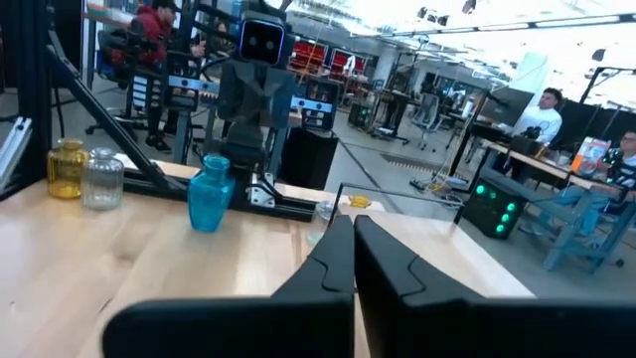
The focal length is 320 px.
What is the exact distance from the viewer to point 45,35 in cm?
51.8

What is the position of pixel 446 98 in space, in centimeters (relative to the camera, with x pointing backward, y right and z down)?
(-499.5, 202.9, -121.6)

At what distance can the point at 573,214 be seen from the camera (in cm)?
280.5

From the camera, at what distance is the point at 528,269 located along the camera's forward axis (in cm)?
267.5

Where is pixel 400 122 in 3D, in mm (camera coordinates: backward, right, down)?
(-5340, 1404, -900)

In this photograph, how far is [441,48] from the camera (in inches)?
196.40

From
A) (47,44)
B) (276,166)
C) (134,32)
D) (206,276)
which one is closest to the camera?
(206,276)

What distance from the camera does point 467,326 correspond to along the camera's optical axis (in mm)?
38

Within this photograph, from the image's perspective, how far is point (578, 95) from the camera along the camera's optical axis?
409.9 centimetres

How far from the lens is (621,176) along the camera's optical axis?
2697 mm

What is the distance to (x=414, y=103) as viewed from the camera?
5.08m

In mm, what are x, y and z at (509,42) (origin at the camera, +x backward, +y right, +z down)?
(-4549, 2752, -1921)

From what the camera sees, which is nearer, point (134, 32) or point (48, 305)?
point (48, 305)

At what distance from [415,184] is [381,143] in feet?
4.44

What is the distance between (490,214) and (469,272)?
3.26m

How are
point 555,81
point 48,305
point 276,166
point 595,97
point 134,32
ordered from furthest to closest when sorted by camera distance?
point 555,81 → point 595,97 → point 134,32 → point 276,166 → point 48,305

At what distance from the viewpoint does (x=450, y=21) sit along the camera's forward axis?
4.86 metres

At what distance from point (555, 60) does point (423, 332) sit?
547.1 cm

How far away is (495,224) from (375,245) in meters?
3.54

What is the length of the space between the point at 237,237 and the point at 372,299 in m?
0.53

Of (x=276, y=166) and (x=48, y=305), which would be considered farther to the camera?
(x=276, y=166)

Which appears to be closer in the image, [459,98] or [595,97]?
[595,97]

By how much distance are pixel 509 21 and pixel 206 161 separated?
17.682 feet
